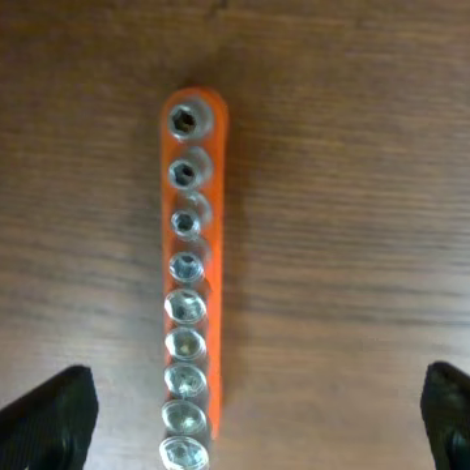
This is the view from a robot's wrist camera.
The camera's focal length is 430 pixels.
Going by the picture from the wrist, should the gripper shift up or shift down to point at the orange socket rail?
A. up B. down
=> A
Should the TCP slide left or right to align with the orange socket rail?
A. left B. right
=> A
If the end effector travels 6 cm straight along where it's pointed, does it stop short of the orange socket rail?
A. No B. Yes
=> A
